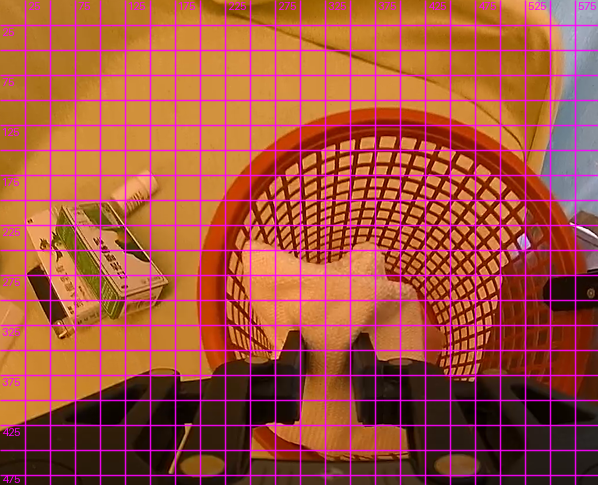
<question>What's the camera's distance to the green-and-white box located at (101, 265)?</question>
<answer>334 mm</answer>
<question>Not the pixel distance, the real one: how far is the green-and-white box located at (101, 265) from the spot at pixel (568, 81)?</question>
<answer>761 mm</answer>
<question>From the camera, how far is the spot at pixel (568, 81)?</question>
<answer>628 mm</answer>
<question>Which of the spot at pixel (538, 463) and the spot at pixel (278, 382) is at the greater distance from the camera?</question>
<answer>The spot at pixel (278, 382)</answer>
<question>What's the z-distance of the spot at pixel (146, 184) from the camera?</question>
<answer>419 mm</answer>
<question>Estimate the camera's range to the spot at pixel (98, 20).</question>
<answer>461 mm</answer>
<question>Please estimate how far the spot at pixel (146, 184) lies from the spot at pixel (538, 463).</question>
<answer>421 mm</answer>
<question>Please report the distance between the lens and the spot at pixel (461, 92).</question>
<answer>564 mm</answer>
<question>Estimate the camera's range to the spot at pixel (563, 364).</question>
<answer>196 mm</answer>
